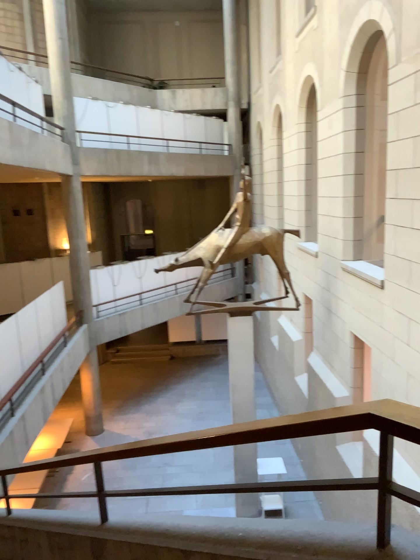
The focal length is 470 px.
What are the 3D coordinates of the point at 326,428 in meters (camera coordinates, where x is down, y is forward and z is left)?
(0.48, 1.44, -0.36)

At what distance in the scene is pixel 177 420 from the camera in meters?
2.26

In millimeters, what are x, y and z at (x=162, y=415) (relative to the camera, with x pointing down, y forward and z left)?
(718, 2369, 239)

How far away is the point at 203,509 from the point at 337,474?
81 centimetres

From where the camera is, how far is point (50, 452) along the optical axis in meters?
3.21

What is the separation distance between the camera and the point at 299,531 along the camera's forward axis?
161 centimetres

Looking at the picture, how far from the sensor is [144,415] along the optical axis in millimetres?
2449

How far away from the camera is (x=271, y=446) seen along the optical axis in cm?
179

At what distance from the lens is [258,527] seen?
1.76 m

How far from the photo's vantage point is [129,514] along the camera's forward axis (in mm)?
2752

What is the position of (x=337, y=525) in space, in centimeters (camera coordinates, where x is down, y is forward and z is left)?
(87, 161, -44)

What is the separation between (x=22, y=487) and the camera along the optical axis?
139 inches

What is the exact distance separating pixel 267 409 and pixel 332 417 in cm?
62

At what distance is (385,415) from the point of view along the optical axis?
1.30m
